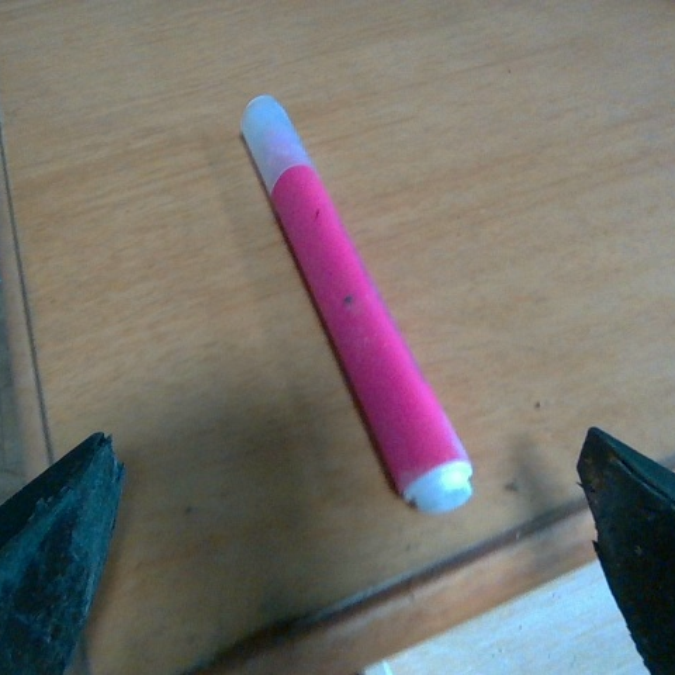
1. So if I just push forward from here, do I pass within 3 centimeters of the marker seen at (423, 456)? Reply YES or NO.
YES.
